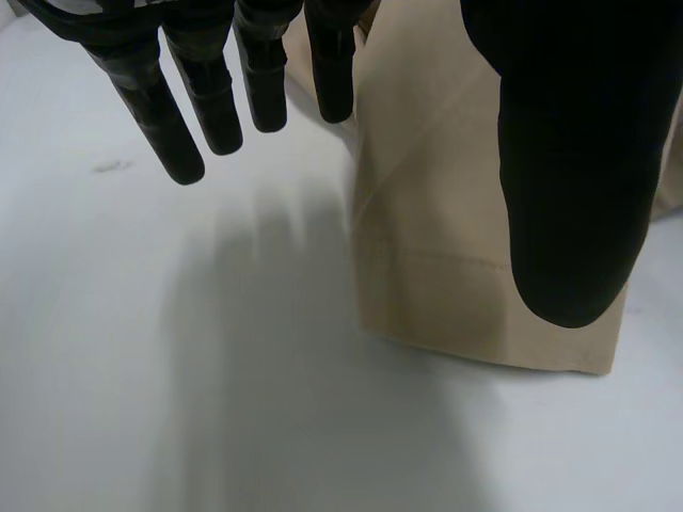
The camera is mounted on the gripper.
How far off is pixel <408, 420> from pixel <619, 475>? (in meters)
0.075 meters.

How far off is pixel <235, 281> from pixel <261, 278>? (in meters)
0.013 meters.

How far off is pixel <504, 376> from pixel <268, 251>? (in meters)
0.124 meters.

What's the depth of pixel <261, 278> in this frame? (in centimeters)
20.3 centimeters.

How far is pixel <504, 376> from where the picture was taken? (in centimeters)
17.0 centimeters.

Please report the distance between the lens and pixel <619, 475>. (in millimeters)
147 millimeters.

